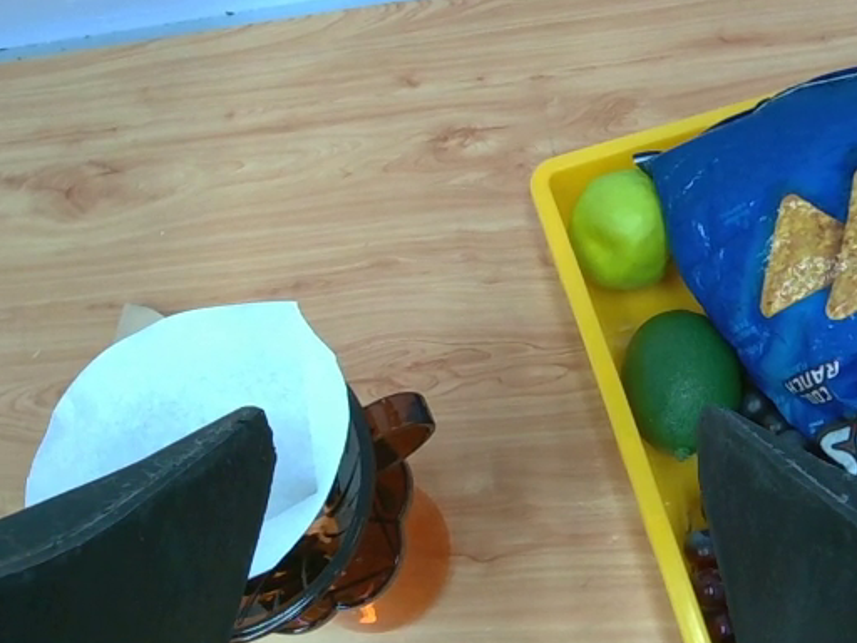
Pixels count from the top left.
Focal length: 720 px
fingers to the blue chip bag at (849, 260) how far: 26.3 cm
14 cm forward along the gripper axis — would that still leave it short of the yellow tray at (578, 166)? yep
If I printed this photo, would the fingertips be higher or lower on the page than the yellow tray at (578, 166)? lower
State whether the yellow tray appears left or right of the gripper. right
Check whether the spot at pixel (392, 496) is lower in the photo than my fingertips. yep
